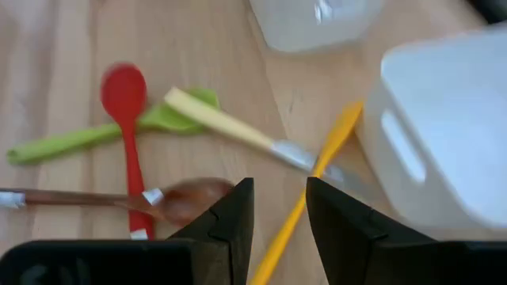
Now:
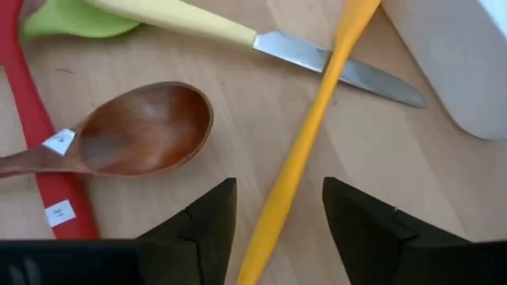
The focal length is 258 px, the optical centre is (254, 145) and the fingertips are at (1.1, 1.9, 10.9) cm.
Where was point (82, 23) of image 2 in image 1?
[171, 121]
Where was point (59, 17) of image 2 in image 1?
[159, 117]
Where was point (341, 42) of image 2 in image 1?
[325, 152]
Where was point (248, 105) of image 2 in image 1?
[263, 184]
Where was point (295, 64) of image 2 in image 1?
[296, 162]
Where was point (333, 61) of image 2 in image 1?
[319, 162]
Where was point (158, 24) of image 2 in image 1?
[212, 128]
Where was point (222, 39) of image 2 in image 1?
[251, 142]
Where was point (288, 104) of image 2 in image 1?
[288, 186]
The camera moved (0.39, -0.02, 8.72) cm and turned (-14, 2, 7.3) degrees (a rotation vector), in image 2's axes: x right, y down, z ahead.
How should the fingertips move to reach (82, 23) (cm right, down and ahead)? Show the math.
Same point in image 1: (171, 121)
Lens distortion: small
Corrected for the turn = (171, 121) rotated by (14, -2, -7.3) degrees = (150, 66)
Parallax in x = 150 − 82 = 68 px
Pixels from centre = 150 − 254 = -104 px
Depth = (focal length × move right − pixels from centre × move ahead) ÷ parallax = (258 × 0.39 − (-104) × 8.72) ÷ 68 = (100.62 − (-906.88)) ÷ 68 = 1007.5 ÷ 68 = 14.8 cm
Right of the camera ≈ -10.0 cm
Down from the camera ≈ -7.2 cm
Offset = (right, down, depth) − fingertips = (-10.0, -7.2, 14.8) − (1.1, 1.9, 10.9) = (-11.1, -9.1, 3.9) cm
Between the fingers? no
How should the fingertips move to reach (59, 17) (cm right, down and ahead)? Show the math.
Same point in image 1: (159, 117)
Lens distortion: small
Corrected for the turn = (159, 117) rotated by (14, -2, -7.3) degrees = (136, 64)
Parallax in x = 136 − 59 = 77 px
Pixels from centre = 136 − 254 = -118 px
Depth = (focal length × move right − pixels from centre × move ahead) ÷ parallax = (258 × 0.39 − (-118) × 8.72) ÷ 77 = (100.62 − (-1028.96)) ÷ 77 = 1129.58 ÷ 77 = 14.7 cm
Right of the camera ≈ -11.3 cm
Down from the camera ≈ -7.4 cm
Offset = (right, down, depth) − fingertips = (-11.3, -7.4, 14.7) − (1.1, 1.9, 10.9) = (-12.4, -9.3, 3.8) cm
Between the fingers? no
